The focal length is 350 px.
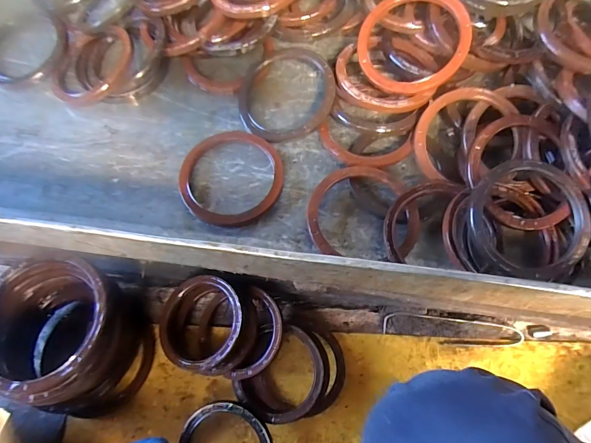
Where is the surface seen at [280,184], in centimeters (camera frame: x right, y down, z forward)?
(-2.3, -5.4, 52.0)

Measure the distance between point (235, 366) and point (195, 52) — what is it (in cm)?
51.3

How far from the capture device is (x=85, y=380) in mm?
461

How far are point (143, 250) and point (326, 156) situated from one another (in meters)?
0.300

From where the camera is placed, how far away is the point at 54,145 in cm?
54.9

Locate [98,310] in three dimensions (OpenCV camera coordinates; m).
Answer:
(-0.262, 0.119, 0.453)

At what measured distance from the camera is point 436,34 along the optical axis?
1.749ft

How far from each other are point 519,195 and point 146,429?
2.124 feet

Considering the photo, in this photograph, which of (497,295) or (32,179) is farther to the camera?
(32,179)

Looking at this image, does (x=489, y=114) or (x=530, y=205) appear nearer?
(x=530, y=205)

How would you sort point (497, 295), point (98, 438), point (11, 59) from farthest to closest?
point (11, 59), point (98, 438), point (497, 295)

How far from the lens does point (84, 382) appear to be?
1.514ft

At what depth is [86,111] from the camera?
580 mm

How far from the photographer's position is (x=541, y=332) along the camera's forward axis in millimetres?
558

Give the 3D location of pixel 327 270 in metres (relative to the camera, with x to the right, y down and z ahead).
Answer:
(0.039, 0.060, 0.422)

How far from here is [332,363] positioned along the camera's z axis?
54.1 centimetres

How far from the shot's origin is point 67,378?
433mm

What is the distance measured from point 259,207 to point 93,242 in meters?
0.217

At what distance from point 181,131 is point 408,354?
51.4cm

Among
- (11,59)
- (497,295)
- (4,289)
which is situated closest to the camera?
(497,295)

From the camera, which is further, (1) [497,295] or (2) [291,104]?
(2) [291,104]

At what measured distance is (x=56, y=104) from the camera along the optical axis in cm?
57.9

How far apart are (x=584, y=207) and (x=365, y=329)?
346 millimetres
